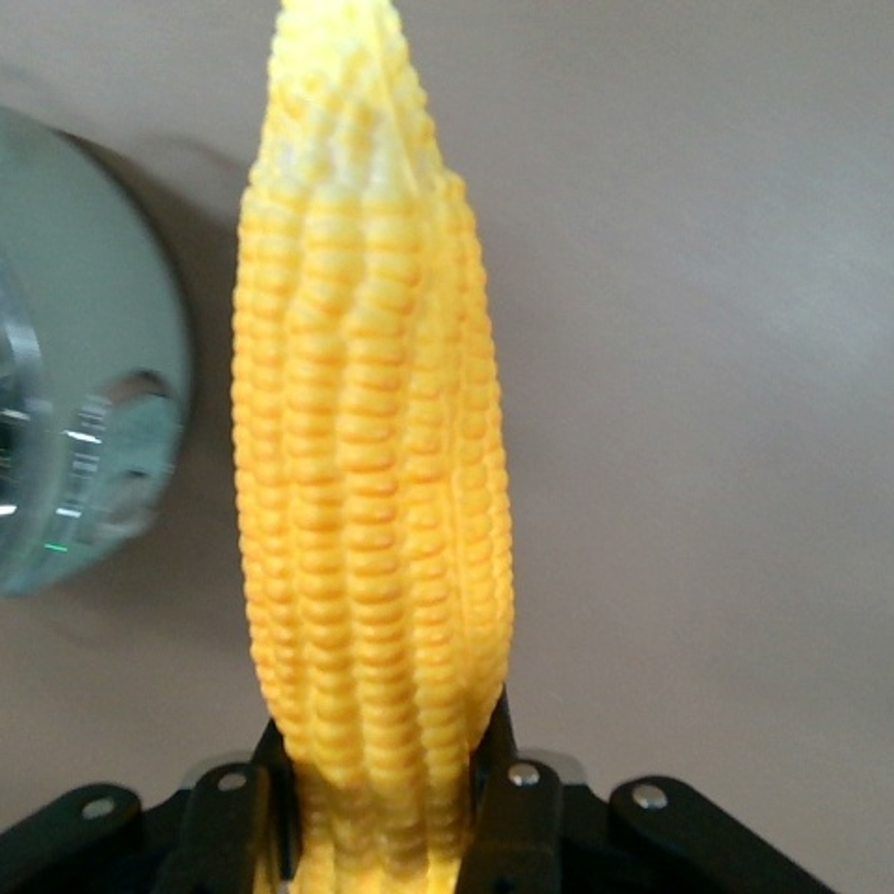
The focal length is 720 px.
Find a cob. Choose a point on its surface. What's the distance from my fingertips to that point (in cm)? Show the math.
Where the fingertips would meet: pixel (396, 712), depth ~ 16.4 cm
Cob: pixel (367, 408), depth ~ 10.8 cm
Ahead = object depth - fingertip depth = 10.8 - 16.4 = -5.6 cm
Right of the fingertips ~ -0.1 cm
Down from the fingertips ~ -6.6 cm
Distance = sqrt(ahead**2 + right**2 + down**2) = sqrt((-5.6)**2 + (-0.1)**2 + (-6.6)**2) = 8.7 cm
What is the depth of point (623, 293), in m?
0.35
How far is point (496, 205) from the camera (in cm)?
35.3
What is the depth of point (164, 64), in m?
0.36
